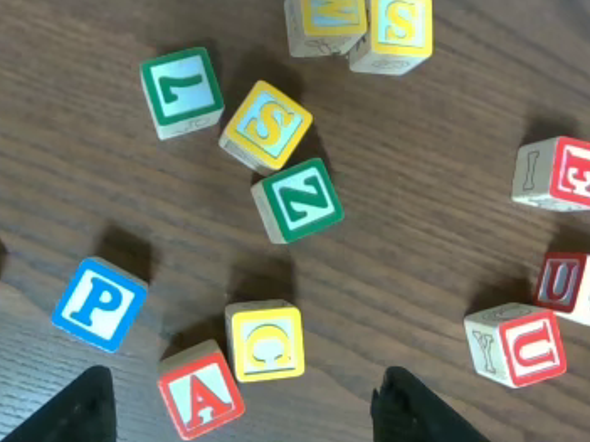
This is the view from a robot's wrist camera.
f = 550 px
Prompt: How far from the camera would you say the yellow block is? A rough figure will do.
Response: 233 millimetres

Prompt: The yellow block less wide than 58 millimetres? True or false?
Response: true

